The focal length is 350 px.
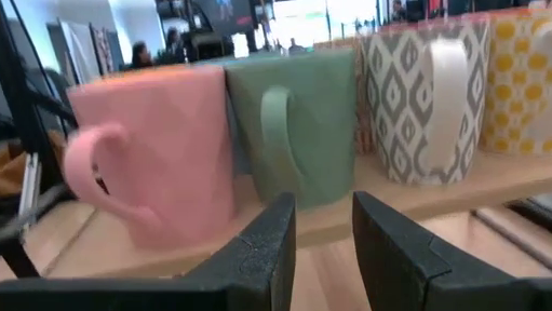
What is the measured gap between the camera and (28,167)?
693mm

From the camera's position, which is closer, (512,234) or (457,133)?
(457,133)

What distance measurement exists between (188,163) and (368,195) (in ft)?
0.408

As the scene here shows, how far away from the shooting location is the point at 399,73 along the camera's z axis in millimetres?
210

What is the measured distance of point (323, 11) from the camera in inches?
185.70

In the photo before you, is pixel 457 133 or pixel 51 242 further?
pixel 51 242

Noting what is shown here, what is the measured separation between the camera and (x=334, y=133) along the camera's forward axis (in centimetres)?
22.0

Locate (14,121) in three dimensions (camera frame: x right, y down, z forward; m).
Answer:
(-0.481, -0.063, 0.672)

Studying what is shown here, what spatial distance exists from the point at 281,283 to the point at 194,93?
0.142 metres

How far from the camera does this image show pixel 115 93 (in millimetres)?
177

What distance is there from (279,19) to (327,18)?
663 millimetres

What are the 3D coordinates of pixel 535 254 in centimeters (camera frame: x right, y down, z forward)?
(28.4, 10.8, 36.9)

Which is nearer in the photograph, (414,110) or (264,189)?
(414,110)

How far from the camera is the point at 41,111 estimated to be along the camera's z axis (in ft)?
2.278

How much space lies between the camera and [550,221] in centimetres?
40.2

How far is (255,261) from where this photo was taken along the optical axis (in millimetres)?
65

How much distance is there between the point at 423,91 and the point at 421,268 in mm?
166

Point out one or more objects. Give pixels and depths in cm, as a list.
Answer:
- grey-patterned mug [416, 110]: 21.2 cm
- yellow-patterned mug [540, 78]: 22.2 cm
